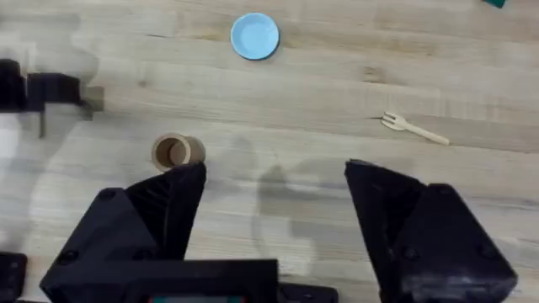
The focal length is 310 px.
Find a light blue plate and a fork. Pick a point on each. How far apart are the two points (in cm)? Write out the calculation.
Light blue plate: at (255, 30), depth ≈ 51.1 cm
Fork: at (393, 121), depth ≈ 50.0 cm
Gap in the image plane ≈ 27.1 cm
Depth gap = 51.1 - 50.0 = 1.1 cm
Total distance = √(gap in the image plane² + depth gap²) = √(27.1² + 1.1²) = 27.1 cm
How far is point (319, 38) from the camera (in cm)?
51.5
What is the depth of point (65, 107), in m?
0.509
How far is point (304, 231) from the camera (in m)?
0.491
